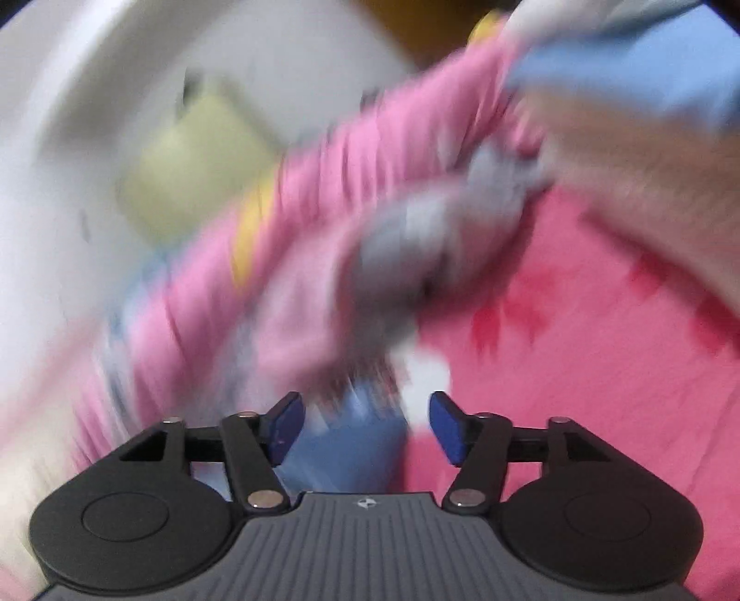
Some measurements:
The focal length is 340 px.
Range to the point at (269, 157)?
Around 6.1 ft.
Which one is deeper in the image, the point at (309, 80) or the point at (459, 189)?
The point at (309, 80), it's more distant.
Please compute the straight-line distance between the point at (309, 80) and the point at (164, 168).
About 3.7 ft, straight-line.
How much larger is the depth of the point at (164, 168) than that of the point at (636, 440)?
It's 5.3 ft farther away.
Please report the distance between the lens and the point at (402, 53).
The camera is 5.2 ft from the point at (402, 53).
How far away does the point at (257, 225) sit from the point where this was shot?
Close to 1.5 ft.
